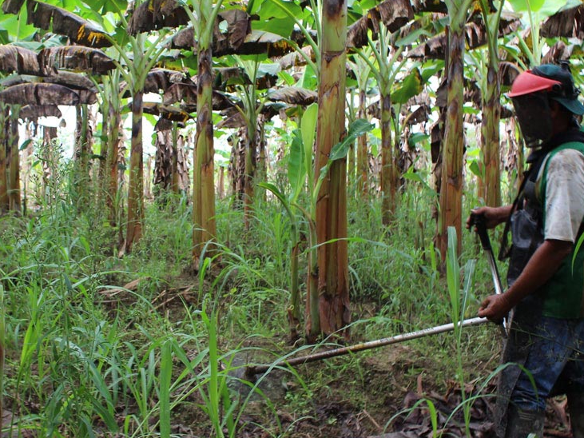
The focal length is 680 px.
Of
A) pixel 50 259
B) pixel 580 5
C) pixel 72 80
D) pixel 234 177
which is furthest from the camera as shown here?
pixel 234 177

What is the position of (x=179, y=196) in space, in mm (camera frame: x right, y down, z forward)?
(-1714, -346, 10177)

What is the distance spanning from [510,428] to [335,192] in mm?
1730

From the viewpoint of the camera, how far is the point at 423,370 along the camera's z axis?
396cm

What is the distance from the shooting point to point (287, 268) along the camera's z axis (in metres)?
5.49

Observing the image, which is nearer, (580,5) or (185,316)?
(185,316)

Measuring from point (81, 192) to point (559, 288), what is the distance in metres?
2.47

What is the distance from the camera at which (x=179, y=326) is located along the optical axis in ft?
15.2

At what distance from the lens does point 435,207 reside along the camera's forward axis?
686 cm

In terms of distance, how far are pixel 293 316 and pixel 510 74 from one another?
8.23 m

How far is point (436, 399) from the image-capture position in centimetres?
364

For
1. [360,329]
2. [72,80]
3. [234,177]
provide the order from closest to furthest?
[360,329]
[72,80]
[234,177]

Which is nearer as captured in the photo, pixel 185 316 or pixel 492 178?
pixel 185 316

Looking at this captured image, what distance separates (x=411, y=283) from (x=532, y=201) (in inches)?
76.7

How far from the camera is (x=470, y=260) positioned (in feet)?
10.2

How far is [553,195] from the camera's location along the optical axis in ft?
9.33

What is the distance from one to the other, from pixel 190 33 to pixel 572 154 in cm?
608

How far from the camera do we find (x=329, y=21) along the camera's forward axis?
413 cm

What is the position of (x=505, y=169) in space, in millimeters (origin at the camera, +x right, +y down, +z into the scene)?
(5087, -1202, 16551)

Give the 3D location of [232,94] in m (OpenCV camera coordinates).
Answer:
(-1.29, -2.66, 14.38)

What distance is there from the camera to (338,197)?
13.7ft

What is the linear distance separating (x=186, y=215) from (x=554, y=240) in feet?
17.8

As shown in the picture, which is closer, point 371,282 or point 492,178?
point 371,282
